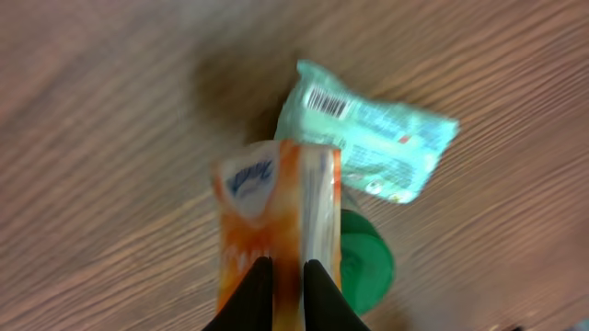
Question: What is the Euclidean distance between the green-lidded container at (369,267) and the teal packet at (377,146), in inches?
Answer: They're about 3.4 in apart.

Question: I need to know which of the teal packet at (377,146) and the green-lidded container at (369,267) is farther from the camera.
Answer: That would be the teal packet.

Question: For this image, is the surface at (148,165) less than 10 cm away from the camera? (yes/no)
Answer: no

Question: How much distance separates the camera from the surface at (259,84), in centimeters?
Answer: Somewhere near 21.0 cm.

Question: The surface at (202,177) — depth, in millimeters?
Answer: 227 mm from the camera.

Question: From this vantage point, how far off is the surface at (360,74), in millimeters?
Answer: About 221 mm from the camera.

